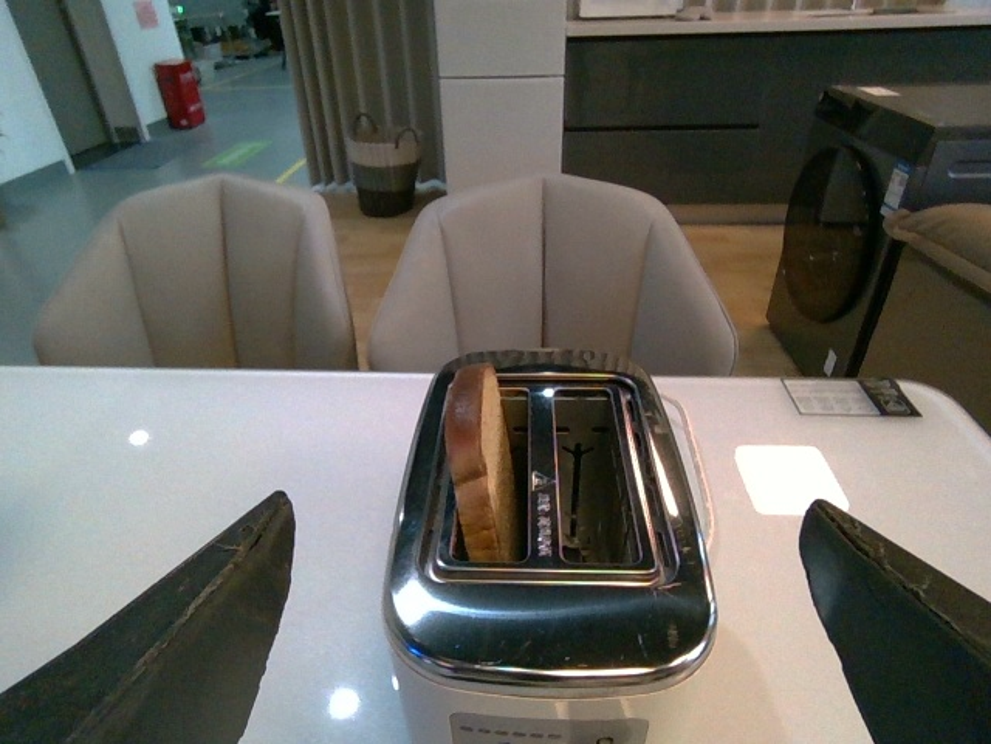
**Question:** distance from fingertips to the toaster at x=562, y=644?
**Answer:** 181 mm

**Question:** The distance from the gripper fingertips to the bread is what?
**Answer:** 210 mm

